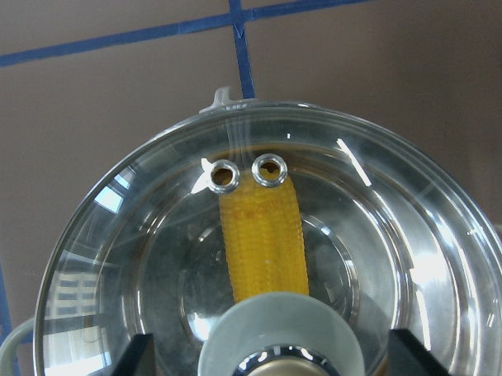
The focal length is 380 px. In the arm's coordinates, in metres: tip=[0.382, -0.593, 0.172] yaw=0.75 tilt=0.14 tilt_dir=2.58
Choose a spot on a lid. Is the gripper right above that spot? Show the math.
Lid: at (404, 253)
Spot straight below the gripper: (268, 338)
Offset right in the image ≈ 0.090 m
Offset up in the image ≈ 0.024 m
Image right, in the arm's axes = (cos(yaw), sin(yaw)) = (cos(0.75), sin(0.75)) = (0.732, 0.682)
Image up, in the arm's axes = (-sin(yaw), cos(yaw)) = (-0.682, 0.732)
Move = offset right × image right + offset up × image up = 0.090 × (0.732, 0.682) + 0.024 × (-0.682, 0.732) = (0.050, 0.079) m
New position = tip + move = (0.382, -0.593) + (0.050, 0.079) = (0.432, -0.514) m
Distance to move = √(0.050² + 0.079²) = 0.093 m
Lined up (within 0.02 m)? 0.093 ≥ 0.02, so no
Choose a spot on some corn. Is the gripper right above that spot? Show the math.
Corn: at (260, 216)
Spot straight below the gripper: (268, 338)
Offset right in the image ≈ -0.002 m
Offset up in the image ≈ 0.051 m
Image right, in the arm's axes = (cos(yaw), sin(yaw)) = (cos(0.75), sin(0.75)) = (0.732, 0.682)
Image up, in the arm's axes = (-sin(yaw), cos(yaw)) = (-0.682, 0.732)
Move = offset right × image right + offset up × image up = -0.002 × (0.732, 0.682) + 0.051 × (-0.682, 0.732) = (-0.036, 0.036) m
New position = tip + move = (0.382, -0.593) + (-0.036, 0.036) = (0.346, -0.557) m
Distance to move = √((-0.036)² + 0.036²) = 0.051 m
Lined up (within 0.02 m)? 0.051 ≥ 0.02, so no
